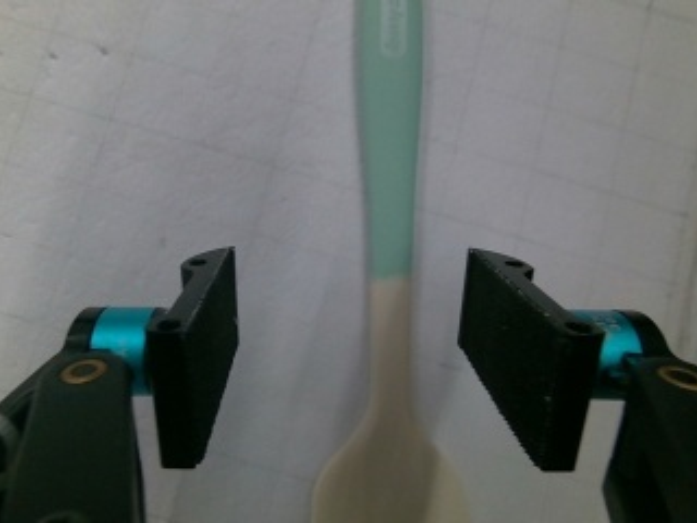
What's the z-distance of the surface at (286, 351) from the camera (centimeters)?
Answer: 12.8 centimeters
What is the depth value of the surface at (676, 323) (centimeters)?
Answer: 14.4 centimeters
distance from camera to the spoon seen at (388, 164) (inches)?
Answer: 5.4 inches
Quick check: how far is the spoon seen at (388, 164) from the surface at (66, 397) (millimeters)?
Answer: 103 millimeters
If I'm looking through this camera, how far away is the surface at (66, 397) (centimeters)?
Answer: 5.8 centimeters
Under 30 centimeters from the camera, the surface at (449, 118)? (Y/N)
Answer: Y
